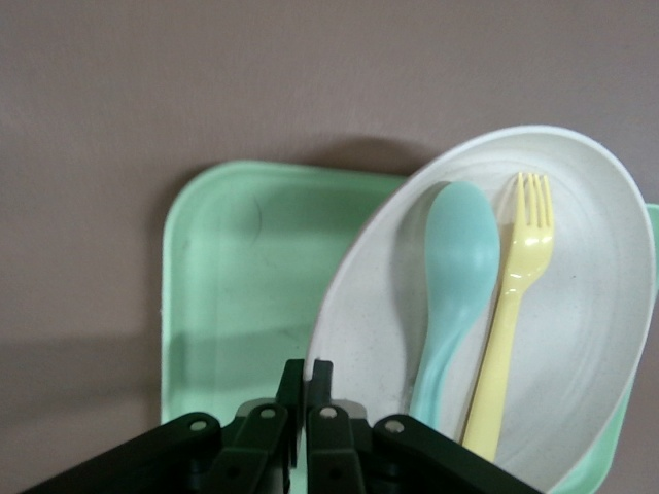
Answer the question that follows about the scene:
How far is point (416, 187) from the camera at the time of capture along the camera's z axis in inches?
6.22

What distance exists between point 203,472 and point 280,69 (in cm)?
15.1

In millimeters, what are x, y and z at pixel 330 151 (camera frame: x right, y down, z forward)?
(-1, -47, 187)

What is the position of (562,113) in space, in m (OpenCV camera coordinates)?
(0.141, -0.084, 0.242)

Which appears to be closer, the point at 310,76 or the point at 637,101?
the point at 310,76

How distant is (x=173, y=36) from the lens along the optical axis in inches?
5.89

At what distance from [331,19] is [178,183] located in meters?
0.097

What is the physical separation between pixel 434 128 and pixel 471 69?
0.037 metres

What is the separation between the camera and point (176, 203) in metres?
0.156

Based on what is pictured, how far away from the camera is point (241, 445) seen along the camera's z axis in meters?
0.101

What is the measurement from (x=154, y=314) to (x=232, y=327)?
34 mm

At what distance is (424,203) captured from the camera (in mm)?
167

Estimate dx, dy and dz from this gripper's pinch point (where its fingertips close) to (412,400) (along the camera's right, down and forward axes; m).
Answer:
(0.047, 0.006, 0.019)

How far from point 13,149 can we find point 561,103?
0.276 metres

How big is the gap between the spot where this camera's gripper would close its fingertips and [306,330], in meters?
0.043

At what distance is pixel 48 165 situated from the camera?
14.3 cm

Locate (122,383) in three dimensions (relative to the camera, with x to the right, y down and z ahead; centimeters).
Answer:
(-9.1, 5.7, 17.0)

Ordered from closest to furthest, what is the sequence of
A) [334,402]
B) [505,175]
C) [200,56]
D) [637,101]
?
[334,402]
[200,56]
[505,175]
[637,101]

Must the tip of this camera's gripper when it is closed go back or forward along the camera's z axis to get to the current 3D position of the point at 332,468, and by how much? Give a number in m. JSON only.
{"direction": "back", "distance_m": 0.076}

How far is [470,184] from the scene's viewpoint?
16.6 cm

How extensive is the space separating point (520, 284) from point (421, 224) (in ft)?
0.202

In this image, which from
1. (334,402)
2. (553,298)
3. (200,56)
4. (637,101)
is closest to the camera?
(334,402)

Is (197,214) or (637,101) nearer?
(197,214)

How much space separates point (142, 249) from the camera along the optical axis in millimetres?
162

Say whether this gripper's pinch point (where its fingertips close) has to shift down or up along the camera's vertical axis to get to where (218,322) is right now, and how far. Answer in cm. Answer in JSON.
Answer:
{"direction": "up", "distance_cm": 3.0}

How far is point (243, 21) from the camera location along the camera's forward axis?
0.520 ft
